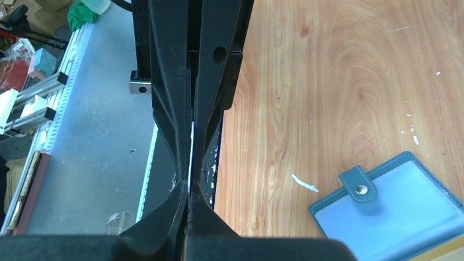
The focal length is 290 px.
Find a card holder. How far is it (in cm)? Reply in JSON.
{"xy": [394, 213], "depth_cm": 23.8}
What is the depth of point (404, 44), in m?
0.29
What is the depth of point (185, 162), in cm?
16.5
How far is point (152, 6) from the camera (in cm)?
14.7
